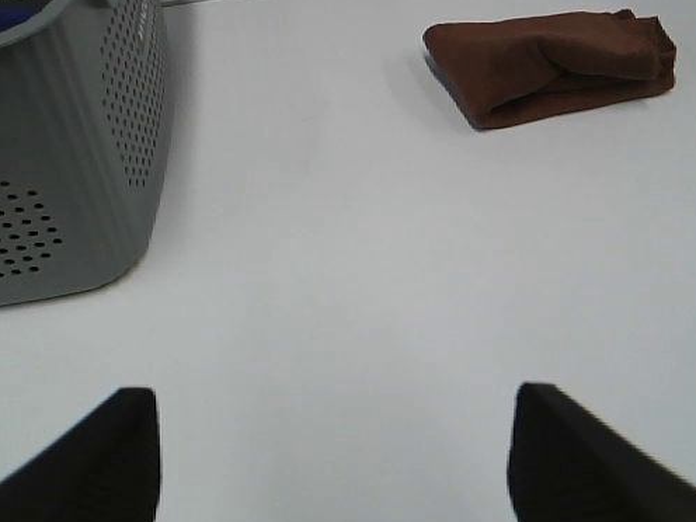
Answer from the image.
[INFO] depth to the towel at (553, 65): 0.540m
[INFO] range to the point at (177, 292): 0.454m
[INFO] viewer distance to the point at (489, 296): 0.448m
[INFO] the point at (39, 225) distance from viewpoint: 0.391m
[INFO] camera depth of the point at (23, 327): 0.438m
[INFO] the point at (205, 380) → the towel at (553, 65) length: 0.354m
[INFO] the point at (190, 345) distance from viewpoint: 0.427m
